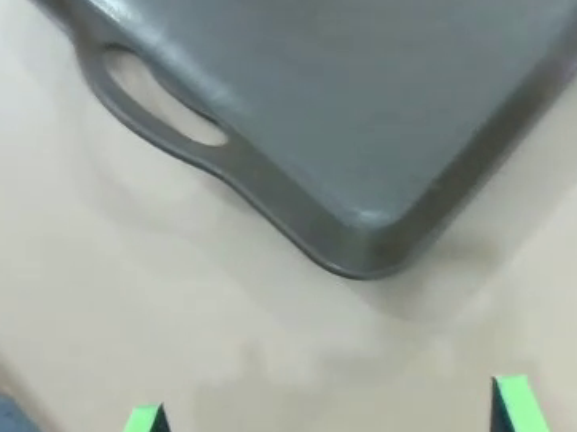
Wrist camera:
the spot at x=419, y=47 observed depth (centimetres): 26.4
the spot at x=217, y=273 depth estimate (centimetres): 27.3
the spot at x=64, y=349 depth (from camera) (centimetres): 28.3
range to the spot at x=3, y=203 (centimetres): 30.2
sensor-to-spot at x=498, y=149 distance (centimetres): 23.0
